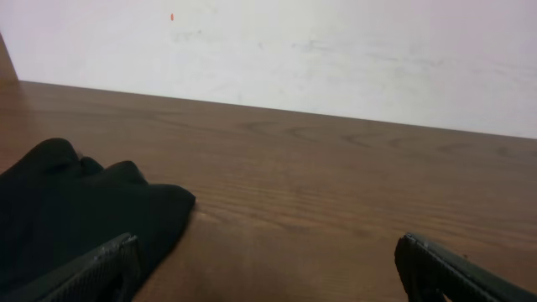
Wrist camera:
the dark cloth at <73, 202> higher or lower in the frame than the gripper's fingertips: higher
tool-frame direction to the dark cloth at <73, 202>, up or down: down
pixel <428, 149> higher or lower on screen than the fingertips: higher
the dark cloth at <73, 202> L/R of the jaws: left
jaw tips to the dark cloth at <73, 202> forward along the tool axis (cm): 13.6
